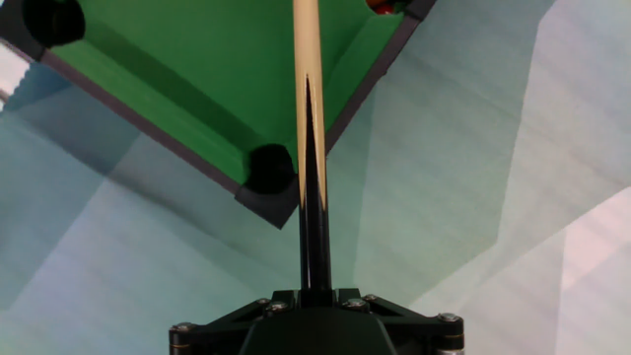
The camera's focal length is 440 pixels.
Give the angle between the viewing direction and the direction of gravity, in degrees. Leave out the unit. 7
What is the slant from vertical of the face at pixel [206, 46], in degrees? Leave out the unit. 89
